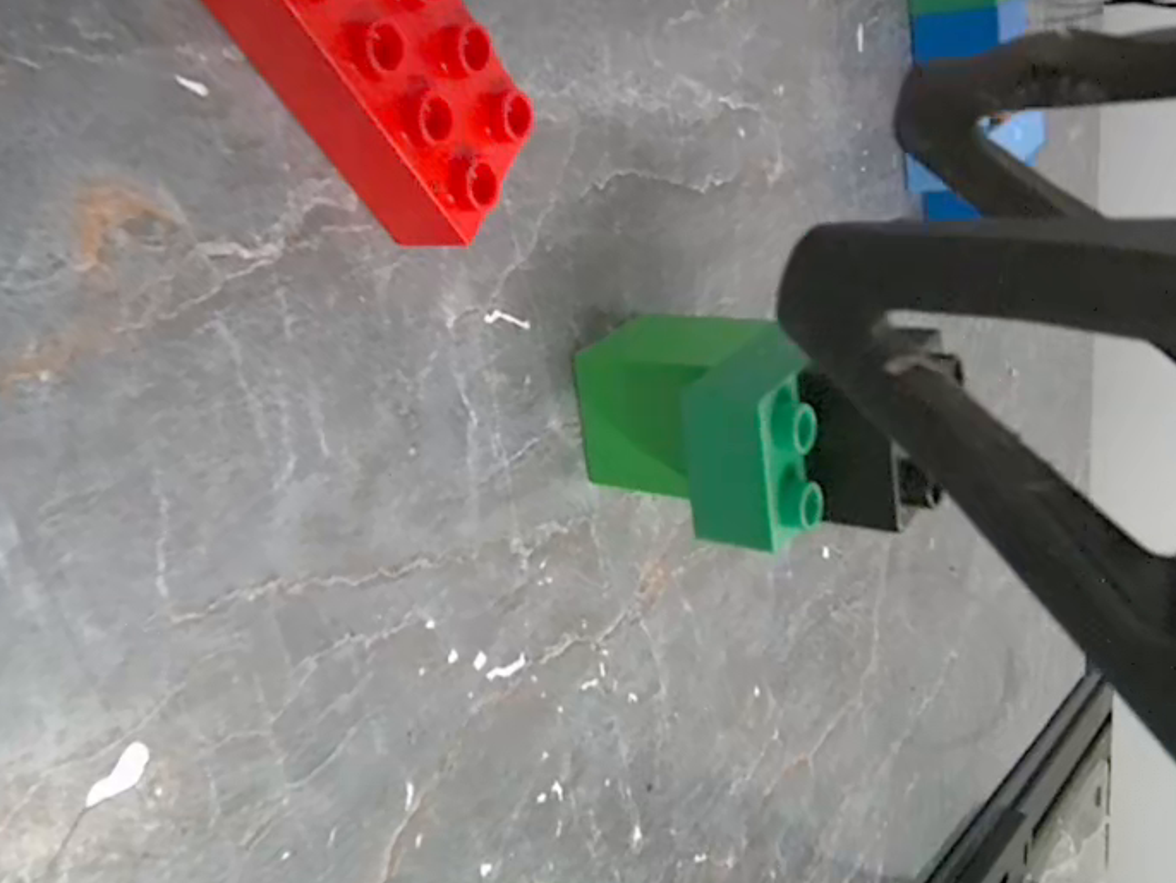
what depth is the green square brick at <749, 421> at 231 millimetres.
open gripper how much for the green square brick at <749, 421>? 26 millimetres.
